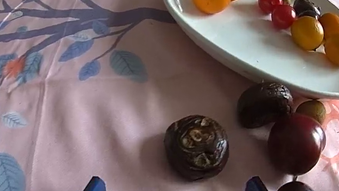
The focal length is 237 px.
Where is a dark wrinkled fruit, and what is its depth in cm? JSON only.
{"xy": [196, 147], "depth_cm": 13.1}
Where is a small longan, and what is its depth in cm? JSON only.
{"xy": [312, 111], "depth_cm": 15.4}
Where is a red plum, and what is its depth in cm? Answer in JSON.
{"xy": [296, 142], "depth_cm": 12.8}
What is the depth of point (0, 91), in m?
0.162
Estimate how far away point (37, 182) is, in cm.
12.7
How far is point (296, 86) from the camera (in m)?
0.148
